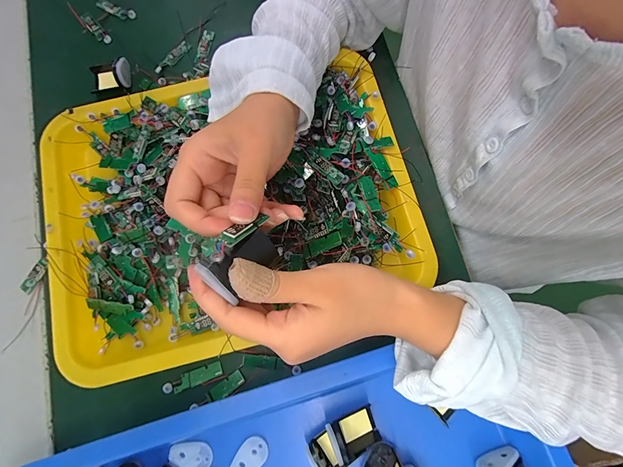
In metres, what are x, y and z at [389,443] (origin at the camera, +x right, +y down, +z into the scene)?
(0.065, 0.175, 0.267)

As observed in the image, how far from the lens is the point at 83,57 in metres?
0.362

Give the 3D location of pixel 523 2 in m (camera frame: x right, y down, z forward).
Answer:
(0.125, -0.136, 0.189)

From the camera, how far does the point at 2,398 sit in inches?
10.95

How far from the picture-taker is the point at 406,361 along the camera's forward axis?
23.4 cm

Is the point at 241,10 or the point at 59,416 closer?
the point at 59,416

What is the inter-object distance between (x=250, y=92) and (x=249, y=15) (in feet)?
0.961

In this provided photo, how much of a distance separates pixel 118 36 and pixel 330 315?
0.410m

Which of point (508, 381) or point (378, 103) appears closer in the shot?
point (508, 381)

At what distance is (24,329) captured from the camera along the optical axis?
29.5 centimetres

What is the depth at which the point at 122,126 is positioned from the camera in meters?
0.313

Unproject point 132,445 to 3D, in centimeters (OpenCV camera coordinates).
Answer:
(-13.5, 15.9, 24.1)

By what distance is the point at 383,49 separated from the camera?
1.149 ft

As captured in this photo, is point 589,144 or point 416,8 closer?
point 589,144

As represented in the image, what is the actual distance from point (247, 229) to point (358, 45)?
278mm

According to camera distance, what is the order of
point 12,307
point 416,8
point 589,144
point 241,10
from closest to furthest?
point 589,144 < point 416,8 < point 12,307 < point 241,10

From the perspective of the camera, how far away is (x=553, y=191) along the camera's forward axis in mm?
219

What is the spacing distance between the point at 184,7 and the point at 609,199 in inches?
18.13

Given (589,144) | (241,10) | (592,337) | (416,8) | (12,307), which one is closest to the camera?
(589,144)

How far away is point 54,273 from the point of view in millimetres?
279

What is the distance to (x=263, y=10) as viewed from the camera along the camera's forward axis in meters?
0.271

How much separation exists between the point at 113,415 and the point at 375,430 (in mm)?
229

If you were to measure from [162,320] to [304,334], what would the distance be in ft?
0.605
